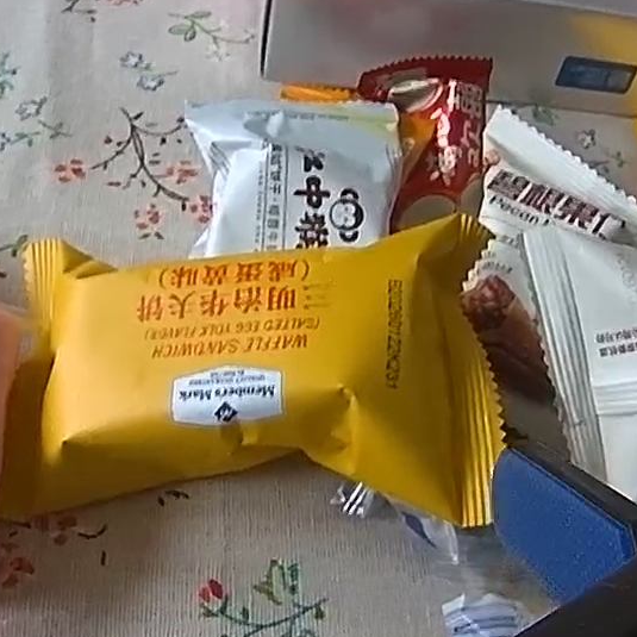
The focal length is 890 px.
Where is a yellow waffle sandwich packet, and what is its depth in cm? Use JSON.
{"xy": [241, 368], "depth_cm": 18.6}
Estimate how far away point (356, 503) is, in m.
0.210
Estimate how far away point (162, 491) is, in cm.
21.2
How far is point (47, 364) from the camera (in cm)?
20.7
